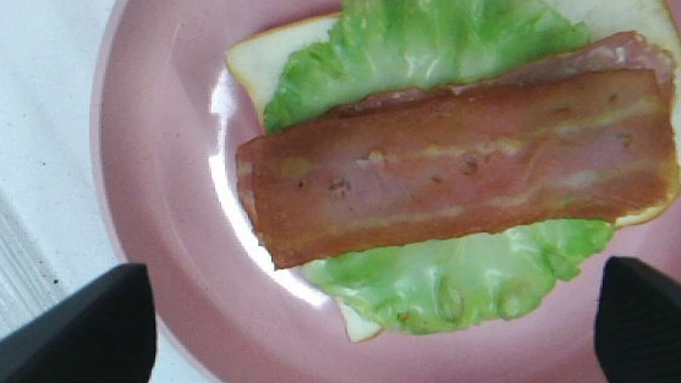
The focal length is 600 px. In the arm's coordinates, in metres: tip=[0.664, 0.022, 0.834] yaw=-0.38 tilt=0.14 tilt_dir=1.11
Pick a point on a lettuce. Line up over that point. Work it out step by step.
Lettuce: pixel (433, 31)
Spot straight below the gripper: (368, 198)
Gap right in the picture ≈ 0.018 m
Gap up in the picture ≈ 0.051 m
Picture right, in the arm's axes = (cos(yaw), sin(yaw)) = (cos(-0.38), sin(-0.38)) = (0.929, -0.371)
Picture up, in the arm's axes = (-sin(yaw), cos(yaw)) = (0.371, 0.929)
Move = gap right × picture right + gap up × picture up = 0.018 × (0.929, -0.371) + 0.051 × (0.371, 0.929) = (0.036, 0.041) m
Goal = tip + move = (0.664, 0.022) + (0.036, 0.041) = (0.700, 0.063) m
Distance to move = √(0.036² + 0.041²) = 0.055 m
Already lined up (within 0.02 m)? 0.055 ≥ 0.02, so no
